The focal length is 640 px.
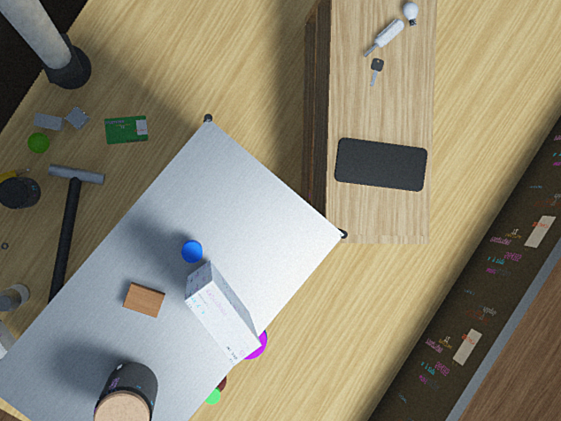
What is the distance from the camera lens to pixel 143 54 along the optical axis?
1.343 m

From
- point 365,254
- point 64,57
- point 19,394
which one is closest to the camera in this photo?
point 19,394

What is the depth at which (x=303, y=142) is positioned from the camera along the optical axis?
4.521 feet

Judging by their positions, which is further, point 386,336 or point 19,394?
point 386,336

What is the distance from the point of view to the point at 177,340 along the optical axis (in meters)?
0.837

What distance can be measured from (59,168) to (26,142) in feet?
0.300

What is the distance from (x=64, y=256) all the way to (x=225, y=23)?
23.29 inches

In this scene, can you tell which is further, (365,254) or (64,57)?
(365,254)

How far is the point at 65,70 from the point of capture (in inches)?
46.90

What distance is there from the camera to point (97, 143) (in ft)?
4.398

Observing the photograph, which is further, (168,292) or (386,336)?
(386,336)

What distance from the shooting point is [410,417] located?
1.277 meters

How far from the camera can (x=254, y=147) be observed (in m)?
1.381

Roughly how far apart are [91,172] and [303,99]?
0.470m

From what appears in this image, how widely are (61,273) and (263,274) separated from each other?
0.641 meters

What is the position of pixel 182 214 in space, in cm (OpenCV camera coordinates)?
(-12.7, 0.5, 83.0)

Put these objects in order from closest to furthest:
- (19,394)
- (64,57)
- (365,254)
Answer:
(19,394)
(64,57)
(365,254)

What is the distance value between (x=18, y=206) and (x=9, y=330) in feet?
0.928

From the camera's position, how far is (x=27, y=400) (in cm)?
81.8

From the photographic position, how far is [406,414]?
4.259 feet

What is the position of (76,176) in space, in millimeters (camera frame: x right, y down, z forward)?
(-418, -70, 1313)

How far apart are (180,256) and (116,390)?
0.189 m

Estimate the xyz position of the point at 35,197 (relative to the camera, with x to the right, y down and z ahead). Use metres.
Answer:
(-0.492, -0.026, 1.290)
